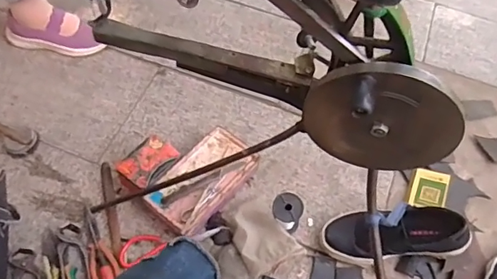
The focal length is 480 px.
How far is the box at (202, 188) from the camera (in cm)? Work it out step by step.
Edge pixels: (240, 139), (164, 222)
Physical size ≈ 23.7 cm
Size in the image = √((240 - 164)² + (222 - 139)²) = 113 px
Distance = focal length × physical size / size in the image = 480 × 23.7 / 113 = 100.7 cm
